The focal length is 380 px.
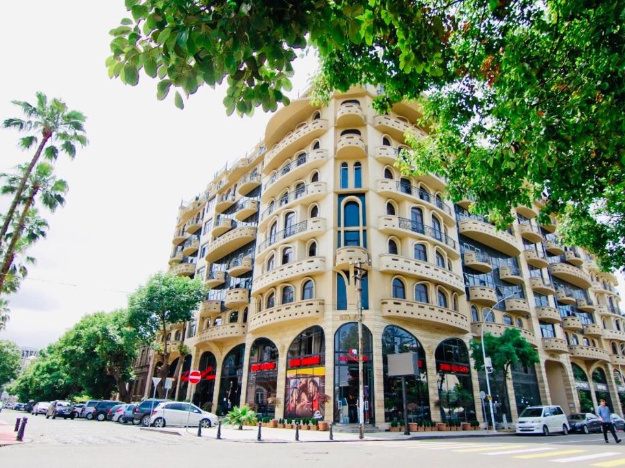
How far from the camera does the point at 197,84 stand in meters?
3.77

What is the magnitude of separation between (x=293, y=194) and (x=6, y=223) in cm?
1746

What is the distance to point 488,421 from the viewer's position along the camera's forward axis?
2580 centimetres

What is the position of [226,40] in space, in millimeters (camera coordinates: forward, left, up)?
(3336, 746, 1679)

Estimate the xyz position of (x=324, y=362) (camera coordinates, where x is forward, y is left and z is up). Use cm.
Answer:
(2285, -71, -769)

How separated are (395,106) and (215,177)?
24519 mm

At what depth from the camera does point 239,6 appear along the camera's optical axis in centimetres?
331

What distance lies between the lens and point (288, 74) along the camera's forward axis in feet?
14.3

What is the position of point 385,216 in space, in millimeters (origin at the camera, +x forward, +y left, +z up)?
(25653, -4900, 1148)

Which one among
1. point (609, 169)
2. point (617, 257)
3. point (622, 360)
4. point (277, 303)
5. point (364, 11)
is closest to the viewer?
point (364, 11)

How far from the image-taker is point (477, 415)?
25.0m

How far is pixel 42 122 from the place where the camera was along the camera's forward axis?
20.4 metres

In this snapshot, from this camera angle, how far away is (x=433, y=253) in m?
26.6

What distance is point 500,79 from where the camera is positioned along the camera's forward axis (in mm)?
8408

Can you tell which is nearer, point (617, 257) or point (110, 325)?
point (617, 257)

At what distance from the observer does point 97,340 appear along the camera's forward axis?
121 feet

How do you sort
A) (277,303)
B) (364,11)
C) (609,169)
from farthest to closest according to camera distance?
(277,303), (609,169), (364,11)

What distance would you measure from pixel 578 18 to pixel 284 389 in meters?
23.7

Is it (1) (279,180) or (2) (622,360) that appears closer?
(1) (279,180)

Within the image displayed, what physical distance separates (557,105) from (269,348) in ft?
79.3

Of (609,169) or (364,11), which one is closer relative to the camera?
(364,11)

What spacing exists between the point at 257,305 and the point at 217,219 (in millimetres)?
14856

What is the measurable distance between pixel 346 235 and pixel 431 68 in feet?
68.9
